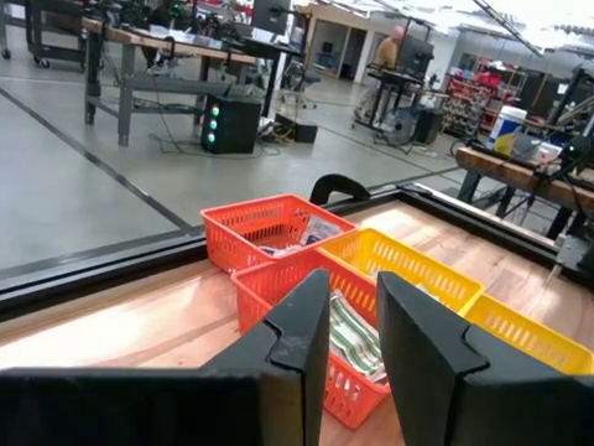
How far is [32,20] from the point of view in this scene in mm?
3672

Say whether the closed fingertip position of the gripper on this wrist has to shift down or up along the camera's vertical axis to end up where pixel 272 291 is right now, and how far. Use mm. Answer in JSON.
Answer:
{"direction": "down", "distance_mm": 45}

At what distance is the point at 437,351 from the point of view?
2.53 inches

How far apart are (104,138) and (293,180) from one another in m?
1.383

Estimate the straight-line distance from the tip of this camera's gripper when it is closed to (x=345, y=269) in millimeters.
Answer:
287

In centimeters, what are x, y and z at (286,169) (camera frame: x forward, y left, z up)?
(299.6, 7.4, 39.9)

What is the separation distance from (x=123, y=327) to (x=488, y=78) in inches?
158.82

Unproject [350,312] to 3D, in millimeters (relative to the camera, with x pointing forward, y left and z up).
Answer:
(380, -52, -86)

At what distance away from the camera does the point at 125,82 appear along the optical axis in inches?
107.06

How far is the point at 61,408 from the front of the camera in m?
0.035

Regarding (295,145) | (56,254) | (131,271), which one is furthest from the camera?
(295,145)

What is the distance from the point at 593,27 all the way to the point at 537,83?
73.7 centimetres

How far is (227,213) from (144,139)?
9.370ft

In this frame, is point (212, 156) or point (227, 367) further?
point (212, 156)

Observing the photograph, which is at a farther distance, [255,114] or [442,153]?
[442,153]

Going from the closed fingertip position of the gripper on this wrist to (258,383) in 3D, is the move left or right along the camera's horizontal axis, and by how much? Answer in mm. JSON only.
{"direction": "left", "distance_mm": 19}

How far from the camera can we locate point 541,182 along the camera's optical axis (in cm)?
117.5

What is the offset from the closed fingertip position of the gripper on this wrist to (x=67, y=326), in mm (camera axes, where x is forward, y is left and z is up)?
(219, 199, -63)

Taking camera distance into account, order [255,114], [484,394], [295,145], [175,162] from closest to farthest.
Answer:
[484,394], [175,162], [255,114], [295,145]

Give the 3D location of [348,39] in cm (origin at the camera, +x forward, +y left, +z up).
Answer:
(426.9, -55.4, 197.0)

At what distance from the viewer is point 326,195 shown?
694 millimetres

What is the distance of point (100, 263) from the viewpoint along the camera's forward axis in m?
0.381

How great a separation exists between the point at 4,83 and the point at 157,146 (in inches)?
64.04

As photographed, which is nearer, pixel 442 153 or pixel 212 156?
pixel 212 156

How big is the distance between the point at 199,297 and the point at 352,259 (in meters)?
0.187

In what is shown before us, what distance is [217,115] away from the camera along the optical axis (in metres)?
2.952

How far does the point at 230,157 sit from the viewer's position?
2.991 m
